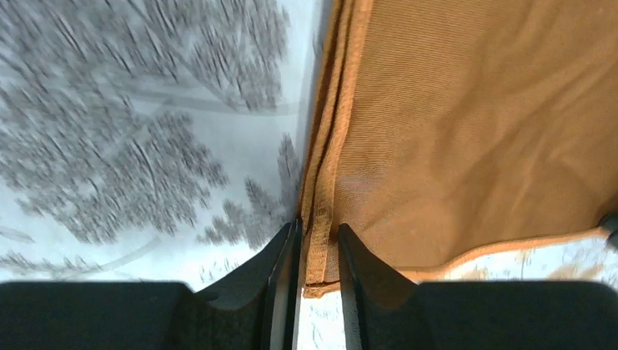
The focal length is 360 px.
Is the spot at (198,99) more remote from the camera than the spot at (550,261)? Nope
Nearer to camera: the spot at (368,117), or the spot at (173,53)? spot at (173,53)
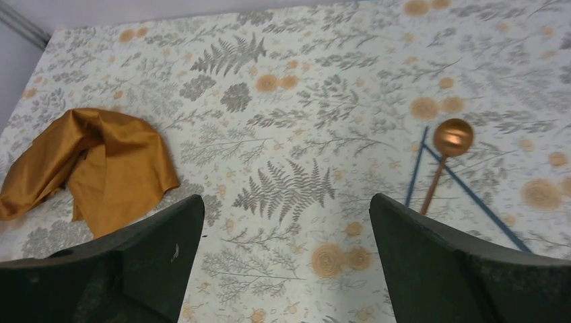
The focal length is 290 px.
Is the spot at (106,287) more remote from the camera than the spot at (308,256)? Nope
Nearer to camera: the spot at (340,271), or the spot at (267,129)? spot at (340,271)
